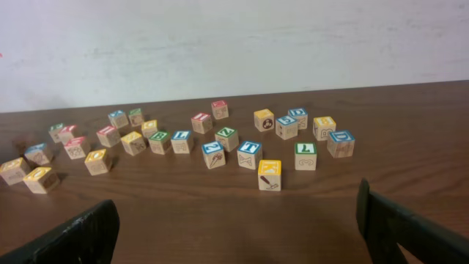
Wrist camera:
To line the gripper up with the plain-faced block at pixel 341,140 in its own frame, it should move 161 mm right and 89 mm down.
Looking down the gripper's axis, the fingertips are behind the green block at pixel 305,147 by 236 mm.
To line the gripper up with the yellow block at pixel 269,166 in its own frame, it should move 49 mm right and 107 mm down.
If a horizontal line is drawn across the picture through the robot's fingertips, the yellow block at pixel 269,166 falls above it.
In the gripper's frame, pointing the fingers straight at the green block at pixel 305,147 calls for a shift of 106 mm right and 96 mm down.
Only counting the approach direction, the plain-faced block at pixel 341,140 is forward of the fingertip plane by 246 mm.
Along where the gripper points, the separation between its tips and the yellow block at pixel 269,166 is 203 mm.
